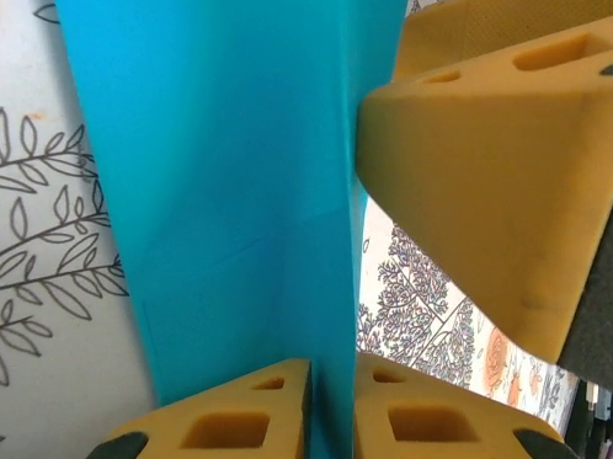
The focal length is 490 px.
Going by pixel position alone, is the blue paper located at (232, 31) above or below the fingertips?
Above.
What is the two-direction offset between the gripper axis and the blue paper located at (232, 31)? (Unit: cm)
1.5 centimetres to the left and 6.3 centimetres up.
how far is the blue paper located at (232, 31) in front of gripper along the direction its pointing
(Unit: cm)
About 0.9 centimetres.
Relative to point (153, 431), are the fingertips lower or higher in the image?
Higher.
